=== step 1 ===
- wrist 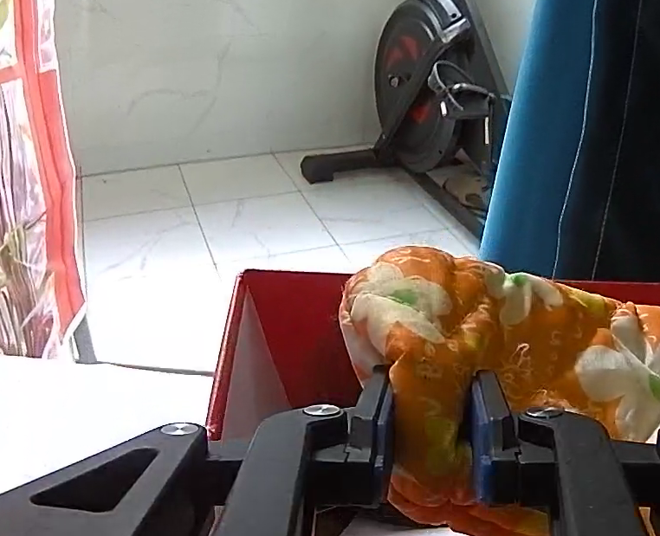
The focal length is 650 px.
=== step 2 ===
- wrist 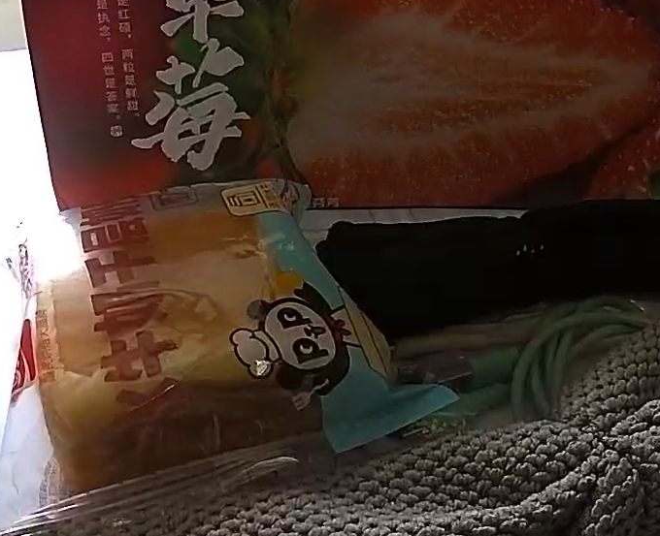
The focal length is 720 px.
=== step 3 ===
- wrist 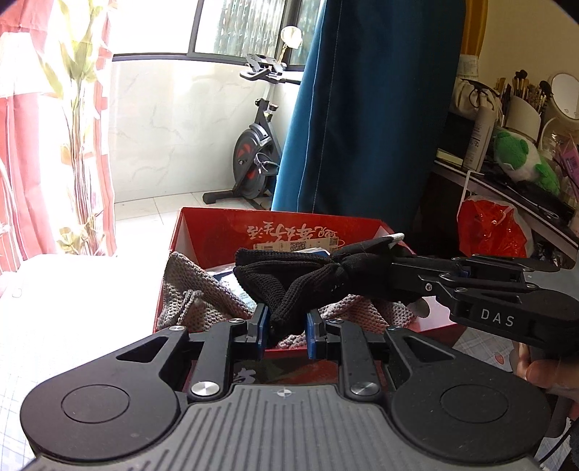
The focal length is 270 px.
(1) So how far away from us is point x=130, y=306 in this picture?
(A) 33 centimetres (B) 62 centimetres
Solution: A
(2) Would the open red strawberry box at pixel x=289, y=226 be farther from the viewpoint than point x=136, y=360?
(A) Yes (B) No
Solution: A
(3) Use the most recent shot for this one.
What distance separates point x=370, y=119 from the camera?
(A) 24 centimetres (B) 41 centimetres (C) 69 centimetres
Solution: B
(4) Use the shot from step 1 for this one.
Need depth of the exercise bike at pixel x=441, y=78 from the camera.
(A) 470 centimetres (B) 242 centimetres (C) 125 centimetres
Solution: C
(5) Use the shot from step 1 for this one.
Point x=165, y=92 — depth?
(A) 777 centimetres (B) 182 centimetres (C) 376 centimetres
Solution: B
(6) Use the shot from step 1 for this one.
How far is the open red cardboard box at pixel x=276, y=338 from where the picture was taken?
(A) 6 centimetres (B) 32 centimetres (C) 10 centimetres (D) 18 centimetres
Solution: B
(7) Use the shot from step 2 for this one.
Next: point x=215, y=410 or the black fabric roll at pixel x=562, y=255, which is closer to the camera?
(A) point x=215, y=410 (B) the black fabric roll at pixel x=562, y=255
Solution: A
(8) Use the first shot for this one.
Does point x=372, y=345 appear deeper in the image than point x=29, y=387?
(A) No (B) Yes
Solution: A
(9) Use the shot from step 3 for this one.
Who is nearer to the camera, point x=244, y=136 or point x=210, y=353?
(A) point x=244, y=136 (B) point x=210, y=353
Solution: B
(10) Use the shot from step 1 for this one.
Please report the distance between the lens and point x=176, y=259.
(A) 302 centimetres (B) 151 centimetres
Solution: B
